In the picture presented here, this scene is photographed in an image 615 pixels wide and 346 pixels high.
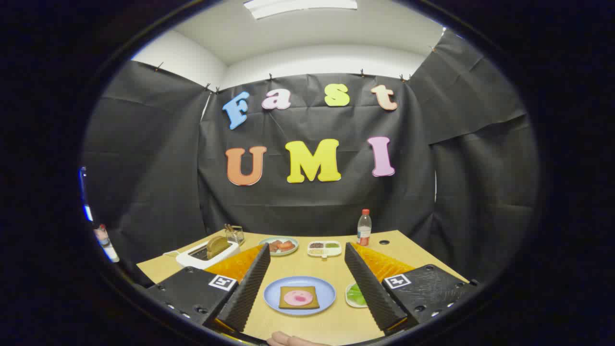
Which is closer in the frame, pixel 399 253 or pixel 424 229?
pixel 399 253

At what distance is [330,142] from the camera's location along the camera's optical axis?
3.360 feet

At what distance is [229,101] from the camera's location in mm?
1114

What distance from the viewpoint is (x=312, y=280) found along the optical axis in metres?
0.37

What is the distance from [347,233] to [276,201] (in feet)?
1.75

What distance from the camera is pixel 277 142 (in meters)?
1.05

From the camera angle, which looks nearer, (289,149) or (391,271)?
(391,271)

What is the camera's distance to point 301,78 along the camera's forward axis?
42.95 inches

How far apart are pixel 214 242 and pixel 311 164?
0.80 m

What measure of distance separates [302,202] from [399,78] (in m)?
1.58

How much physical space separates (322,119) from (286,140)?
0.31 metres

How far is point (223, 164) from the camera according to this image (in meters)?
1.04

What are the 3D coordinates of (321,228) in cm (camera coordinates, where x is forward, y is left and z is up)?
(96.1, -6.1, -39.5)

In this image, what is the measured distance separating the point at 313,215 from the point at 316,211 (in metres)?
0.04

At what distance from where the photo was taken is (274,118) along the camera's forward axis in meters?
1.07

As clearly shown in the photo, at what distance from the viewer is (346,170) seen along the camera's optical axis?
3.279ft

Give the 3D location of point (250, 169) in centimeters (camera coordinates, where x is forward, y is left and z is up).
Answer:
(103.5, 43.7, 5.6)

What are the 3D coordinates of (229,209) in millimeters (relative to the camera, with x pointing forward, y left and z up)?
(981, 590, -276)

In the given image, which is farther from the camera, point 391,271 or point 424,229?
point 424,229

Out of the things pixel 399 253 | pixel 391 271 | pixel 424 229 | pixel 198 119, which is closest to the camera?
pixel 391 271

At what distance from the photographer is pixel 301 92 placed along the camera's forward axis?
1079mm

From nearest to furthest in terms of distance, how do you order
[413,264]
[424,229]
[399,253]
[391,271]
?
[391,271] → [413,264] → [399,253] → [424,229]

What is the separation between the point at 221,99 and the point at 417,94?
5.928 feet
